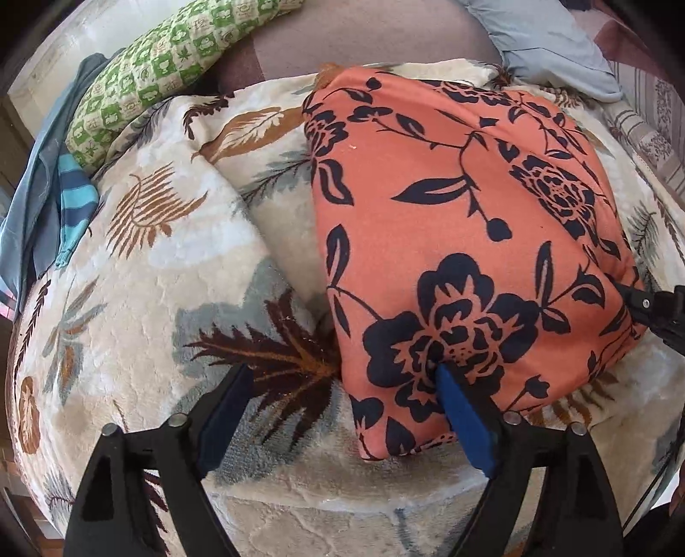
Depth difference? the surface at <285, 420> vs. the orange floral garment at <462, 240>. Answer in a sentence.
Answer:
The surface at <285, 420> is farther by 2.3 cm.
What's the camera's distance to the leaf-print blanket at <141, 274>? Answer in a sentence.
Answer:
The camera is 17.9 cm from the leaf-print blanket at <141, 274>.
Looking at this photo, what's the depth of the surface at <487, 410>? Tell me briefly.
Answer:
6.9 cm, roughly.
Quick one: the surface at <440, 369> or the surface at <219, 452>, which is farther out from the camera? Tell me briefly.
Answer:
Looks like the surface at <440, 369>.
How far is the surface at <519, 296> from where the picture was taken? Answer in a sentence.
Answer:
I'd estimate 8.7 cm.
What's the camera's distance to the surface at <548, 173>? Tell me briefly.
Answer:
About 11.0 cm from the camera.
